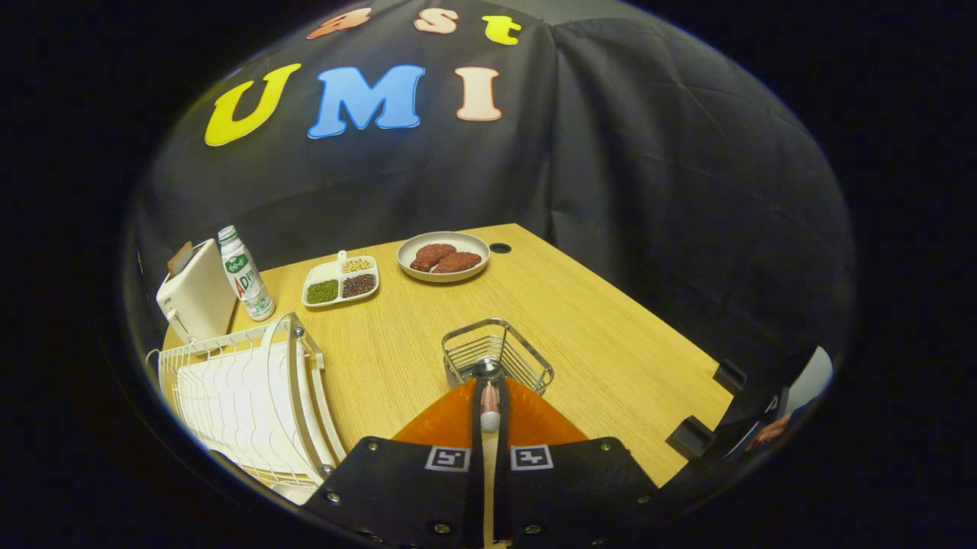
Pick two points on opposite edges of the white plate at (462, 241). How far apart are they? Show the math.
True span: about 20.0 cm
Edge pixels: (397, 256), (490, 256)
Span in the image = 490 - 397 = 93 px
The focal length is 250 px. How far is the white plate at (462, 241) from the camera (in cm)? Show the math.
Distance = focal length * true span / span in the image = 250 * 20.0 / 93 = 53.8 cm
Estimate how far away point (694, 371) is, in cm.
25.1
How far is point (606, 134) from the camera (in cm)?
68.4
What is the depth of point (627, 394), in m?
0.243
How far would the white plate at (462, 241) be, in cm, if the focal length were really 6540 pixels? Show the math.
Distance = focal length * true span / span in the image = 6540 * 20.0 / 93 = 1406.5 cm
